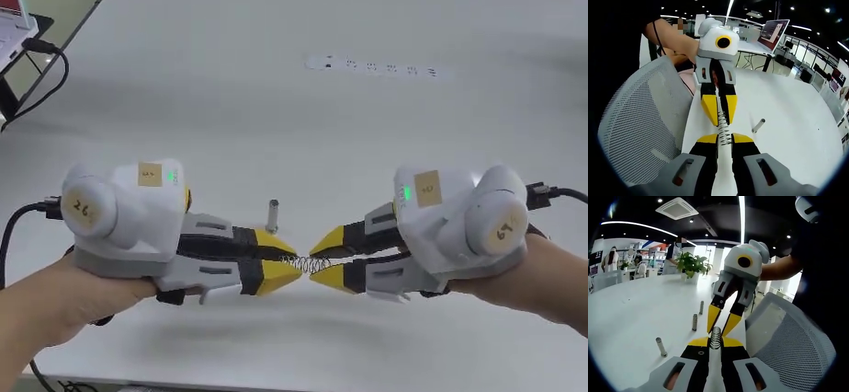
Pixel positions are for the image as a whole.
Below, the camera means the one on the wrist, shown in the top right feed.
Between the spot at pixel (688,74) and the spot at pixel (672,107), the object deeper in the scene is the spot at pixel (688,74).
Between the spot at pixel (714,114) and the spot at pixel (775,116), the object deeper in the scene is the spot at pixel (775,116).
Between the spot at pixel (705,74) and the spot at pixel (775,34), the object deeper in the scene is the spot at pixel (775,34).
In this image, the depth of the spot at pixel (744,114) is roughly 26.6 cm.
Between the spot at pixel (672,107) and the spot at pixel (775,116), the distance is 33.4 cm.
